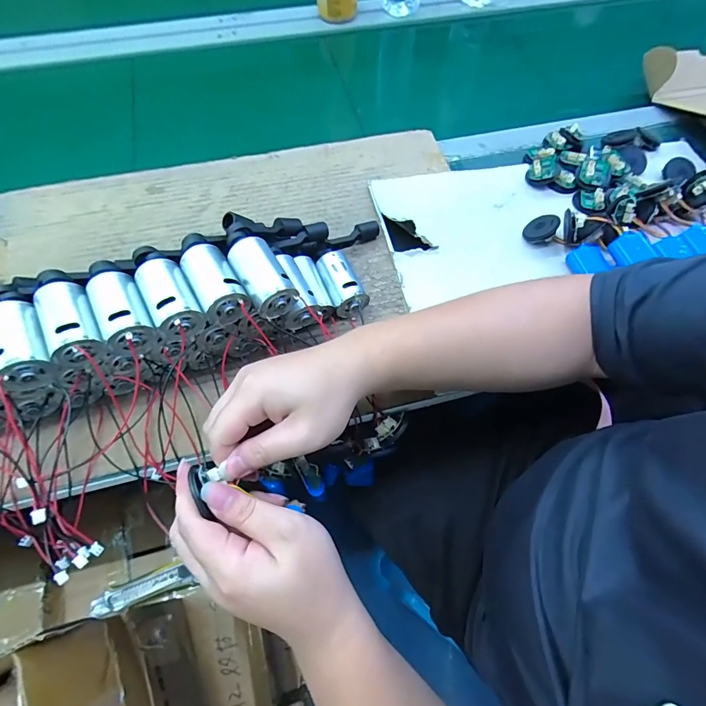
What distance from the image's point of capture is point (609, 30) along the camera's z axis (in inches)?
30.05

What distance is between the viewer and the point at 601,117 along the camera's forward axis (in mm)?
555

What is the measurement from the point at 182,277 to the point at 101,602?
17.99 inches

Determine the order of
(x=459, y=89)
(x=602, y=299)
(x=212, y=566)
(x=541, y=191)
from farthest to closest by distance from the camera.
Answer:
(x=459, y=89) → (x=541, y=191) → (x=602, y=299) → (x=212, y=566)

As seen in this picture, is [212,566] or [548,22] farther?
[548,22]

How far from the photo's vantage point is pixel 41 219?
17.20 inches

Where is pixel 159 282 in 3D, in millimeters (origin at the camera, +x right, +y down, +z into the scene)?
(-149, -54, 301)

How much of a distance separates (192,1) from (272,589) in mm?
1109

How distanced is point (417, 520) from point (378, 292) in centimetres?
26.6

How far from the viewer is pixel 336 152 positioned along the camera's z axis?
19.62 inches

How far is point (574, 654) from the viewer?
24.3 centimetres

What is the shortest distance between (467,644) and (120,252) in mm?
572

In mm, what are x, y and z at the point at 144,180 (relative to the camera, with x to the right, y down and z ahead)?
(-250, -206, 467)

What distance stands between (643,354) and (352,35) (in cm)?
67.9

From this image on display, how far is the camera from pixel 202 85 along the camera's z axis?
0.677 m

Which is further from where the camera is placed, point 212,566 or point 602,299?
point 602,299

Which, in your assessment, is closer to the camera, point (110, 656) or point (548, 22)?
point (110, 656)

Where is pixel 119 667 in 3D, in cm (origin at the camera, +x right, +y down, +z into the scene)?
(-19.7, 26.5, 32.9)

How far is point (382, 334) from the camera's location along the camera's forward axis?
293 mm

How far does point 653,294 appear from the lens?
268 mm

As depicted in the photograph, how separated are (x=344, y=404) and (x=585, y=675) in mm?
210

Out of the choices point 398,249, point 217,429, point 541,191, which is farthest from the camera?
point 541,191

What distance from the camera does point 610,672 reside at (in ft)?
0.686
